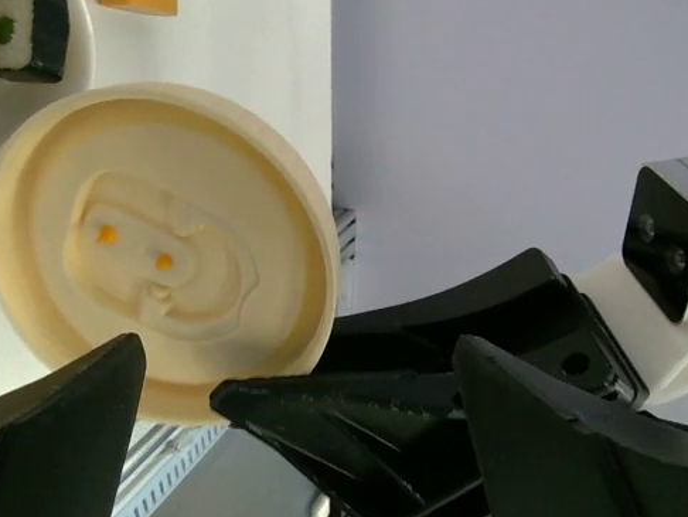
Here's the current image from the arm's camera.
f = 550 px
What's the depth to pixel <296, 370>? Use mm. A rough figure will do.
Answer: 182
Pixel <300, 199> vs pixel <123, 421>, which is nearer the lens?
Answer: pixel <123, 421>
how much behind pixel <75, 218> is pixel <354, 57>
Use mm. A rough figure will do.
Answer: 556
